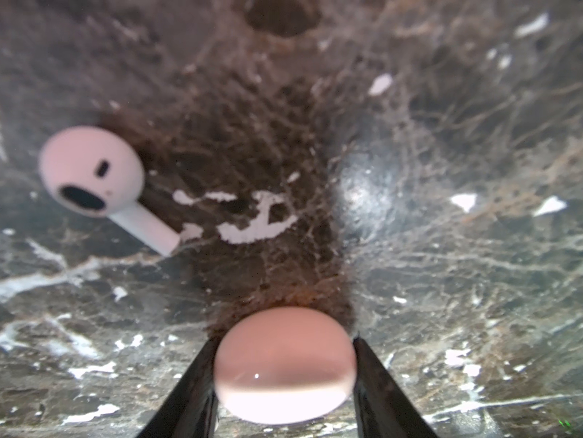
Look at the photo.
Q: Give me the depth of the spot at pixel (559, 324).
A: 11.5 centimeters
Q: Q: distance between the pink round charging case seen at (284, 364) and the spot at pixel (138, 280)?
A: 4.9 centimeters
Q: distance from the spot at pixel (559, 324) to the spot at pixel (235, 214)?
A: 15.0 centimeters
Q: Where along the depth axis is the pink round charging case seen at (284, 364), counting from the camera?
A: 7.2 centimeters
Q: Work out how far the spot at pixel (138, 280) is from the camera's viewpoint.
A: 7.3 centimeters
